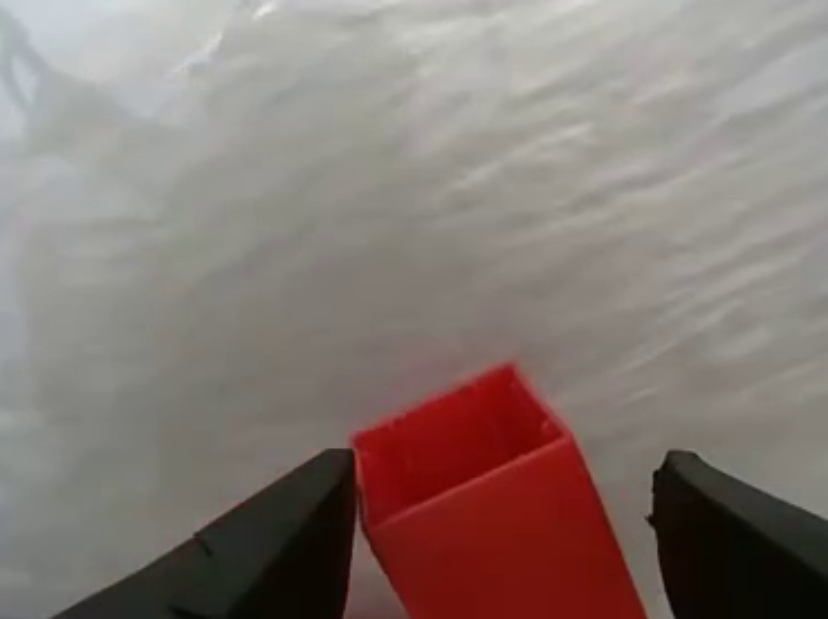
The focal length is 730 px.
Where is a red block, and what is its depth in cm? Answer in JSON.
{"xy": [483, 514], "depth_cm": 9.8}
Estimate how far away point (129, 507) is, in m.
0.124
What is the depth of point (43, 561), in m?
0.125
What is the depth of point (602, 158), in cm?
11.4
